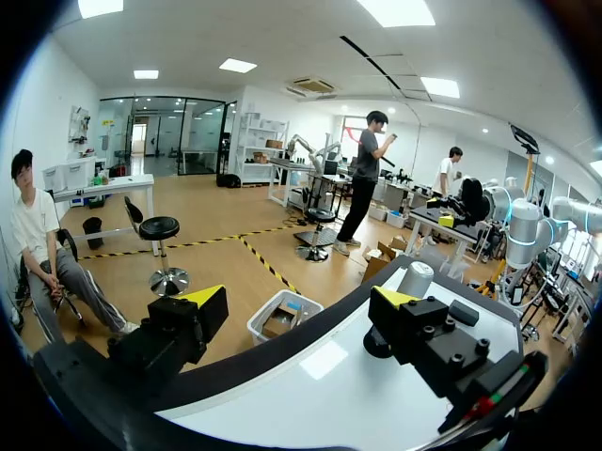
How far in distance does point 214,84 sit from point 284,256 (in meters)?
5.10

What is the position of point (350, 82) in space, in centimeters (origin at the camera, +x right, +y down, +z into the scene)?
(96.8, -268.5, 312.8)

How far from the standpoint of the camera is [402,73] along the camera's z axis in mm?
2123

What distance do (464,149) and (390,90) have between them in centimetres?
242.6

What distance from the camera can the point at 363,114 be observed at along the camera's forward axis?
4993 mm

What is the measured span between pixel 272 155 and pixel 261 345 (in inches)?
209.62

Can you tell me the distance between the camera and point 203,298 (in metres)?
0.08

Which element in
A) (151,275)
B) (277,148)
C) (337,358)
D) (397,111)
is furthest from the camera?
(277,148)

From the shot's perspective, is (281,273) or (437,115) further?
(437,115)

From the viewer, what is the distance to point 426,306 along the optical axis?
0.07 m

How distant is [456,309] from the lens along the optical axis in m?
0.39

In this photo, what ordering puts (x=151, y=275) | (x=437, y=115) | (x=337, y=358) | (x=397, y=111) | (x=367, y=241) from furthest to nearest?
(x=397, y=111) > (x=437, y=115) > (x=367, y=241) > (x=151, y=275) > (x=337, y=358)

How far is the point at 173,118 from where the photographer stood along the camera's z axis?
14.657 ft

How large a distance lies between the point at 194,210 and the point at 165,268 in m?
1.76

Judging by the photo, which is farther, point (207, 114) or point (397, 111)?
point (207, 114)

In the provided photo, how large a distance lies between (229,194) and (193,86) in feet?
12.31

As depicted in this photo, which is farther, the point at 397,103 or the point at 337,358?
the point at 397,103

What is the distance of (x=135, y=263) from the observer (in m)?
1.38

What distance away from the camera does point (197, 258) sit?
174.1 cm

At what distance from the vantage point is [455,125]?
3.14 metres

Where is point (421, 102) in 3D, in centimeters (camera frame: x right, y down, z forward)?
(234.1, -225.7, 282.8)

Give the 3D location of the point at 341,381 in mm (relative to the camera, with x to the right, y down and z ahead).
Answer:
(71, 280, 251)

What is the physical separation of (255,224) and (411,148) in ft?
14.64
